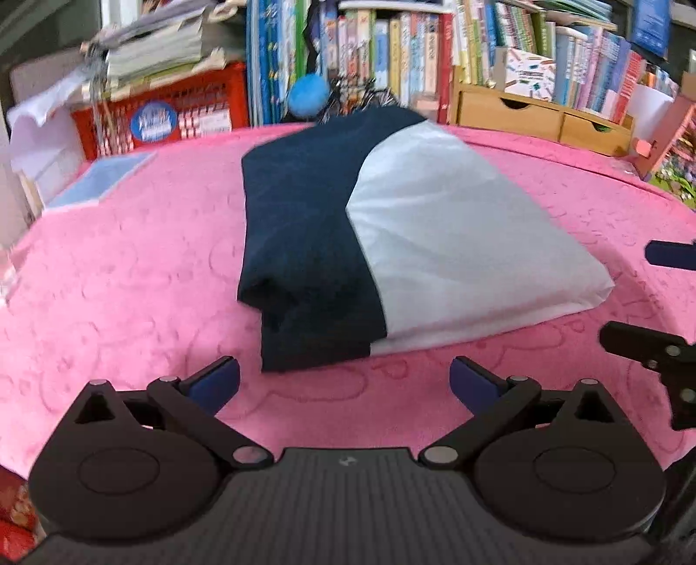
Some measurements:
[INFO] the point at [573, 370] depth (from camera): 15.8 cm
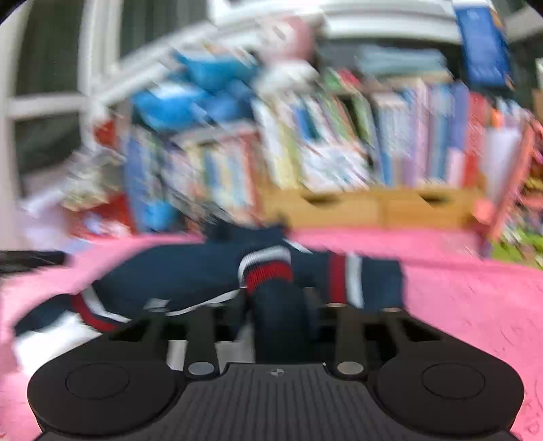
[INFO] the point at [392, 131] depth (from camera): 43.4 cm
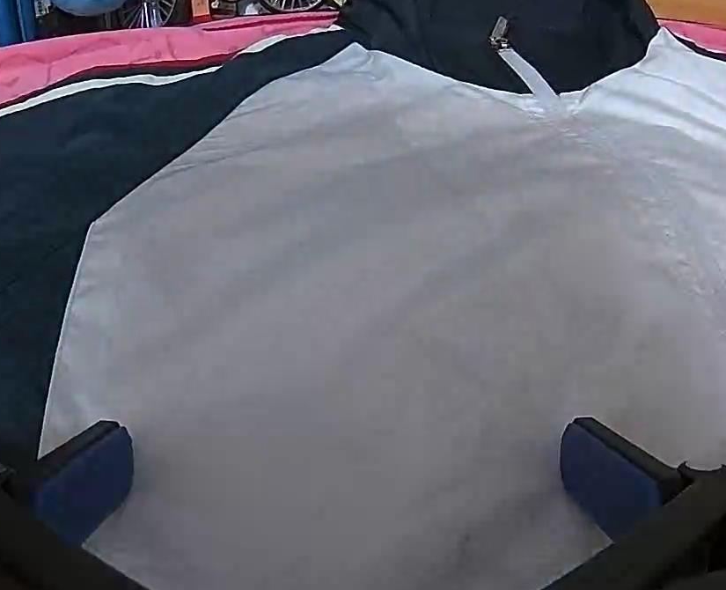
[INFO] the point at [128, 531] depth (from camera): 13.0 cm
